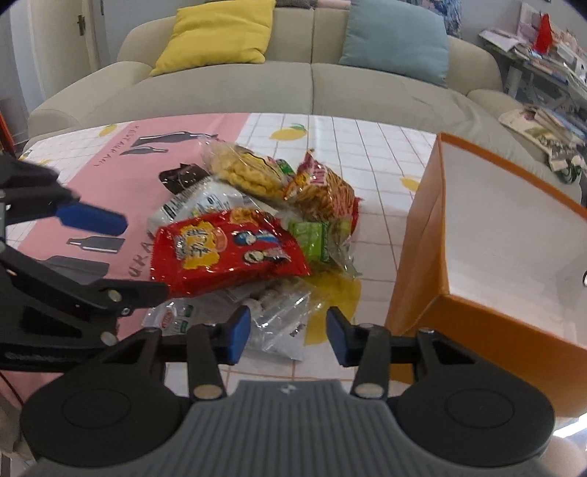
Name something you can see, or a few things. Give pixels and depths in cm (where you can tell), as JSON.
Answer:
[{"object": "teal cushion", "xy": [397, 40], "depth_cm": 79.0}, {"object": "yellow cushion", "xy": [215, 32], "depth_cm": 78.1}, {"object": "white packet", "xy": [200, 201], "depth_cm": 24.6}, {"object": "orange-red crisp bag", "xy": [325, 191], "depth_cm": 26.6}, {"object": "clear plastic packet", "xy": [279, 319]}]

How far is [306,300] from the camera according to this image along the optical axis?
8.66 inches

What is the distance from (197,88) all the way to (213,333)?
756 mm

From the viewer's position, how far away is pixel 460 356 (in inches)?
2.71

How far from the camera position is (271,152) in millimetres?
408

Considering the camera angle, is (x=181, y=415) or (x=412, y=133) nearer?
(x=181, y=415)

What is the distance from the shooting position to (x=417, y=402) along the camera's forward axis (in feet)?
0.17

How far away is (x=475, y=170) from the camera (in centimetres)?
24.0

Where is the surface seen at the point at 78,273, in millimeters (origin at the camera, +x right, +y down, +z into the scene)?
(-240, 29, 244)

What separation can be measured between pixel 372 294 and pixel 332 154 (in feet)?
0.83

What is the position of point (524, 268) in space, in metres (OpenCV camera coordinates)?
(0.313, 0.026, 0.267)

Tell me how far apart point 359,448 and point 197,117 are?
60.4 centimetres

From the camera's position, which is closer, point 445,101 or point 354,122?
point 354,122

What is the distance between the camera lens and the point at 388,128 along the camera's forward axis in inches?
19.82

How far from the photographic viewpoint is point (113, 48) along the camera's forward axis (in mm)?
1053

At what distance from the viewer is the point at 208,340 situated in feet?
0.27

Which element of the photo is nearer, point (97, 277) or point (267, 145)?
point (97, 277)

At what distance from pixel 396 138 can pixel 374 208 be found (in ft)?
0.80
